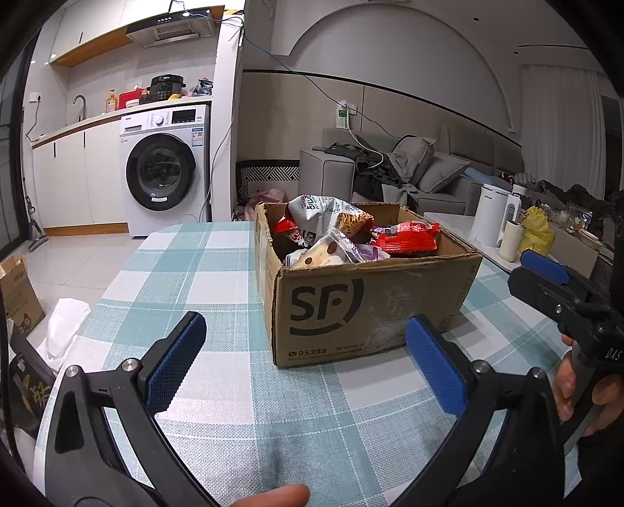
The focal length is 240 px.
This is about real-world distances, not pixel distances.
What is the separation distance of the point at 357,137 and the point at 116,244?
1892mm

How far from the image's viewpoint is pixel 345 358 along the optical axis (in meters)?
0.207

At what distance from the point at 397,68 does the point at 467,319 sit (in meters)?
2.308

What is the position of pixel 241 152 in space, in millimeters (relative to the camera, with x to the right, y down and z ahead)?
(-525, -749, 1814)

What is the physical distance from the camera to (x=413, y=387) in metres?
0.173

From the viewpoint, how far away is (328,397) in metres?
0.168

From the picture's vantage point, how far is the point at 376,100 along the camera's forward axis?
176.5 cm

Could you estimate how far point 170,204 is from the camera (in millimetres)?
1306

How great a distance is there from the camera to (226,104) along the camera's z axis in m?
1.207

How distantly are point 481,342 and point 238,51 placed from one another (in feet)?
5.525

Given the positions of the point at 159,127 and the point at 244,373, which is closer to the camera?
the point at 244,373

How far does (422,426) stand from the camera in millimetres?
135

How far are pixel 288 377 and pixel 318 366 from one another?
0.030 m

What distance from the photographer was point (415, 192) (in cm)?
144.9

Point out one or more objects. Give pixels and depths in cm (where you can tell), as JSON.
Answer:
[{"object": "white kettle", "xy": [491, 215], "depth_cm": 69.8}, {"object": "table", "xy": [195, 273], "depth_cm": 31.5}, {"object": "grey sofa", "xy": [455, 202], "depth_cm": 149.8}, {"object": "brown SF cardboard box", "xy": [362, 308], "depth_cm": 17.6}, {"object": "yellow bag", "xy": [541, 230]}, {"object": "red pack", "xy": [410, 237], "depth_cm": 22.6}]

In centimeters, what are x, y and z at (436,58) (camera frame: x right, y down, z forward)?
(135.2, -191.4, 163.1)

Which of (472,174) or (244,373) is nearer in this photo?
(244,373)

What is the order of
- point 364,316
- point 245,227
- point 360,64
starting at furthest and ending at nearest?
point 360,64 > point 245,227 > point 364,316
